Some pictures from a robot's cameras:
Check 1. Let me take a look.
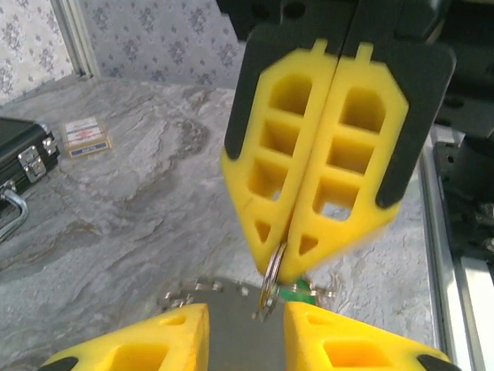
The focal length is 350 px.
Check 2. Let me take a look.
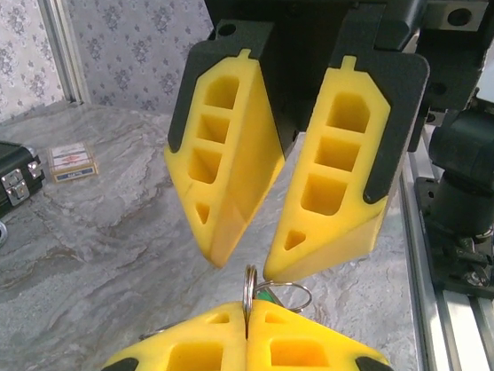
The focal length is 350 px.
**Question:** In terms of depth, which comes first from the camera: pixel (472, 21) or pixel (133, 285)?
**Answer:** Pixel (472, 21).

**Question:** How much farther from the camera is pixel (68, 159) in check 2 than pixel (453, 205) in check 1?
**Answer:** 128 mm.

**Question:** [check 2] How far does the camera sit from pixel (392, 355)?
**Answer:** 275 mm.

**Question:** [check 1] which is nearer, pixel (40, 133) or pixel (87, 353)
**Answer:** Pixel (87, 353).

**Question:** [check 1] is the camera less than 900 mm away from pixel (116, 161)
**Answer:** Yes.

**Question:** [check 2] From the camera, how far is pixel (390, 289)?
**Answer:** 331 mm.

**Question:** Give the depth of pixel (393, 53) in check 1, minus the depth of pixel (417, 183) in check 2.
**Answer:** -386 mm.

